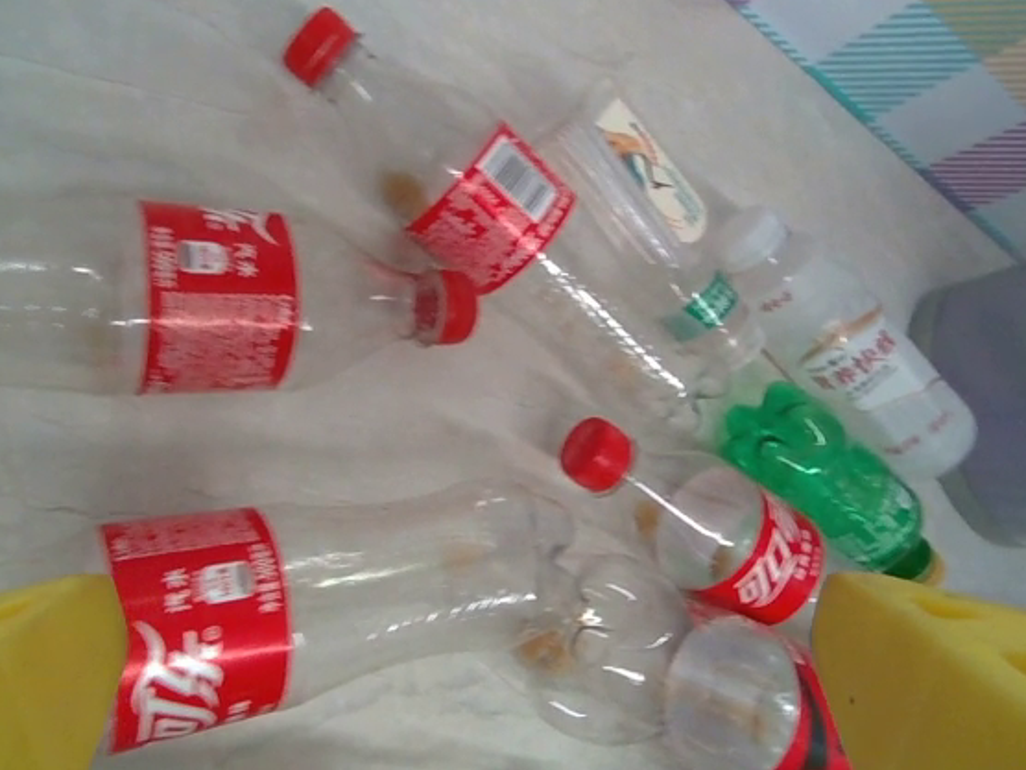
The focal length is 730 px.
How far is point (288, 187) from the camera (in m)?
0.304
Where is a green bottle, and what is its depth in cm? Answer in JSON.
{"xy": [814, 477], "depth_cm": 36.8}
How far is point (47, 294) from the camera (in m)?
0.245
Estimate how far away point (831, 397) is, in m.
0.427
